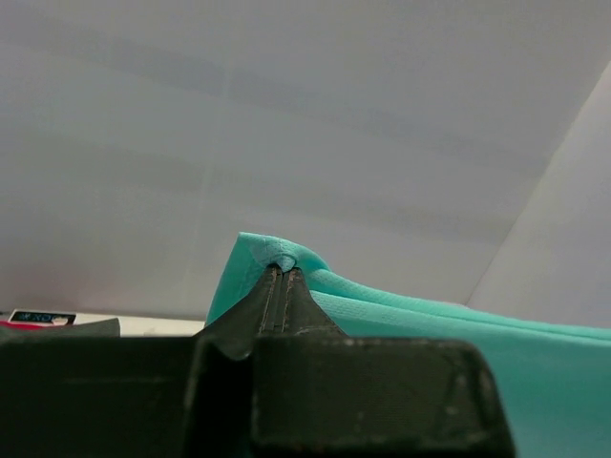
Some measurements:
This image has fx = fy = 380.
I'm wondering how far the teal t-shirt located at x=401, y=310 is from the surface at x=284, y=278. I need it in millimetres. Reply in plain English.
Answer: Around 59mm, point to point.
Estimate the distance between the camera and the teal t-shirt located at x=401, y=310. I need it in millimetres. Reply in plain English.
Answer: 157mm or so.
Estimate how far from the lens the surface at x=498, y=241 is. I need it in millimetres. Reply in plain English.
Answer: It's about 1032mm away.
